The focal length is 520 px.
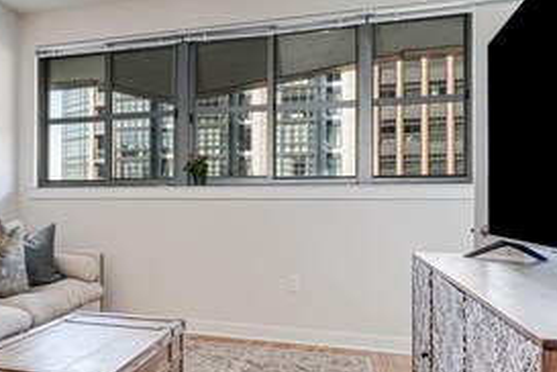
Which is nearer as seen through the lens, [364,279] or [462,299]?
[462,299]

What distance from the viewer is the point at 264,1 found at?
421cm

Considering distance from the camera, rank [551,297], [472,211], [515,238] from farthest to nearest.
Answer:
[472,211], [515,238], [551,297]

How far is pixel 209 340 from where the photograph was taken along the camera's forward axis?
3915 millimetres

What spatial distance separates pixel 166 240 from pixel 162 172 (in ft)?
1.98

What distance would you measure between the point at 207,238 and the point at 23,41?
248 centimetres

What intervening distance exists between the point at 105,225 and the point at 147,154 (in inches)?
28.3

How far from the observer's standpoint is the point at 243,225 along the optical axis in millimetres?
4092

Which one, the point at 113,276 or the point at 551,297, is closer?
the point at 551,297

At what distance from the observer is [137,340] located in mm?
2164

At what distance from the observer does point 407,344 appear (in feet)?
12.8

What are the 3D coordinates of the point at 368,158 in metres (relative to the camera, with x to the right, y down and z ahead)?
(0.61, -0.20, 4.14)

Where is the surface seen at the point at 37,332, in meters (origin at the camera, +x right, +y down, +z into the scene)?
(-1.10, 0.67, 2.18)

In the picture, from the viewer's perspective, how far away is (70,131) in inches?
177

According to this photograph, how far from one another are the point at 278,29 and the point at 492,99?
211cm

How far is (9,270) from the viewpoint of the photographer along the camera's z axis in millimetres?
3077

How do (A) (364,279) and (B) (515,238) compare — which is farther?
(A) (364,279)

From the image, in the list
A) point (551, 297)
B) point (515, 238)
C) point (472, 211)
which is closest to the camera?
point (551, 297)

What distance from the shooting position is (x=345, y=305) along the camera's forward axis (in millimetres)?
3971

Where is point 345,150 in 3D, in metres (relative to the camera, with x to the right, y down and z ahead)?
(0.46, -0.27, 4.22)

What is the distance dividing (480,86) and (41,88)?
3.49 metres

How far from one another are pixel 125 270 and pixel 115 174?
859 mm

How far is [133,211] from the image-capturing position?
420 cm
